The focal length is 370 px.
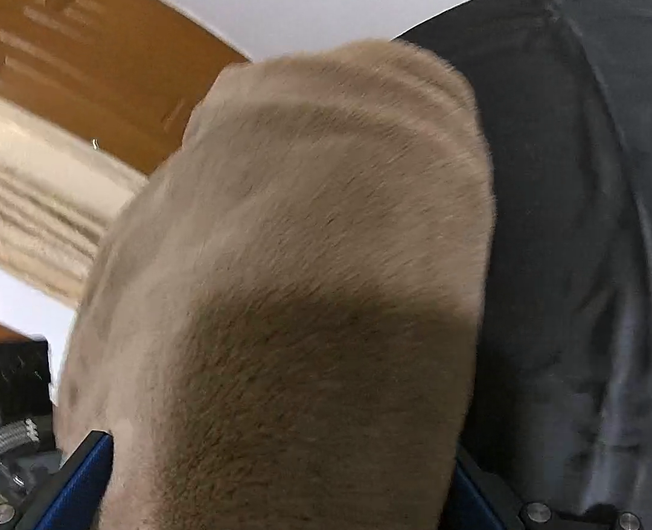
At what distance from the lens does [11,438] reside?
0.489ft

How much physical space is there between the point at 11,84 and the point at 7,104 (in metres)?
0.24

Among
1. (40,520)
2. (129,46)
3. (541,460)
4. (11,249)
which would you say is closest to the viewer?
(40,520)

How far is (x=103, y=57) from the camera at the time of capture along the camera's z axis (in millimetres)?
1035

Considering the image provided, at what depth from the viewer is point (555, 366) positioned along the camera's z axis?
115 millimetres

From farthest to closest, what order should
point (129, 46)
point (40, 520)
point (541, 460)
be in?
point (129, 46) → point (541, 460) → point (40, 520)

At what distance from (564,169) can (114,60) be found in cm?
146.5

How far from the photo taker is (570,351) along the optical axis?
0.11 meters

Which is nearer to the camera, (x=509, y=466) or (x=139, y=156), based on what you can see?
(x=509, y=466)

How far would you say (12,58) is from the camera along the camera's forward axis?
781mm

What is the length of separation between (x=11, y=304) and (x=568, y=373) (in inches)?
47.18

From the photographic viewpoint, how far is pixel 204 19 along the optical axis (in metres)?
1.30

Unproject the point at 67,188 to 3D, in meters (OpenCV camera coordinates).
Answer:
(-0.649, -0.228, 0.777)

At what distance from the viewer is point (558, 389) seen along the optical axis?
110mm

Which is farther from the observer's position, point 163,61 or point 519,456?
point 163,61

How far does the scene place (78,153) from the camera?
0.82m

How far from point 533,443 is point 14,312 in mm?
1191

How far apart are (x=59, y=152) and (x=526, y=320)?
3.359 ft

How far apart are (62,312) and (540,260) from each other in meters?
1.15

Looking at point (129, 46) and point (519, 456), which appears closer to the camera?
point (519, 456)

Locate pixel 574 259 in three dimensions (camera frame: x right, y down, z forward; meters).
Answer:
(0.102, -0.007, 0.127)

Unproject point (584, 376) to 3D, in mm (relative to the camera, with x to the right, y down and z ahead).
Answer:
(95, 34, 105)

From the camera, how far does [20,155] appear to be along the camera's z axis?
0.68 meters
